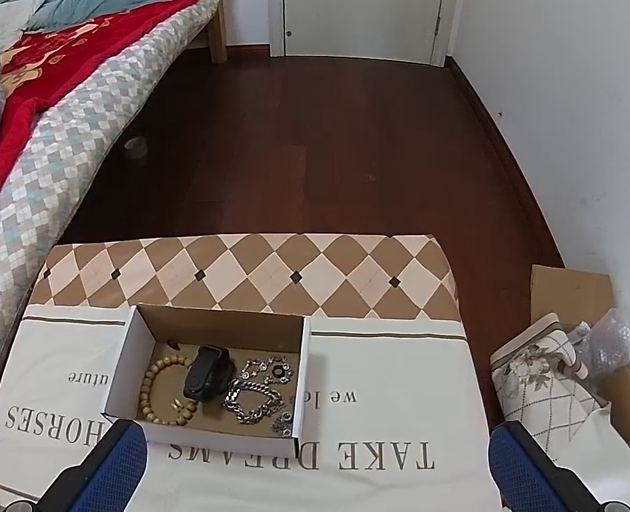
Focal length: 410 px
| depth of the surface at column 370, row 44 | 199 centimetres |
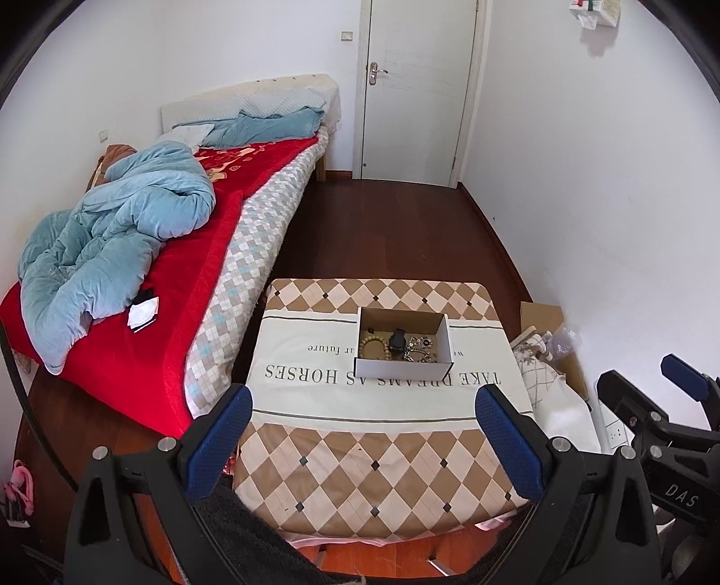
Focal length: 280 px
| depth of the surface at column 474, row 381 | 52 centimetres |
